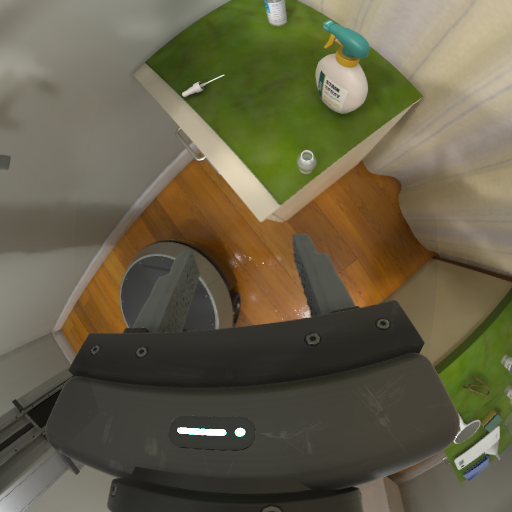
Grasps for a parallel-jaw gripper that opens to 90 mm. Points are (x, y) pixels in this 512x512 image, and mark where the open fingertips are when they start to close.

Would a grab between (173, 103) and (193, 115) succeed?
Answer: No

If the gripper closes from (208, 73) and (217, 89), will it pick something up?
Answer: No

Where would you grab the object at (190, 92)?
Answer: [[198, 100], [201, 76]]

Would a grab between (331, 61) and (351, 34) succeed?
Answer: Yes

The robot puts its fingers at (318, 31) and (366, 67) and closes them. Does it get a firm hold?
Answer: Yes

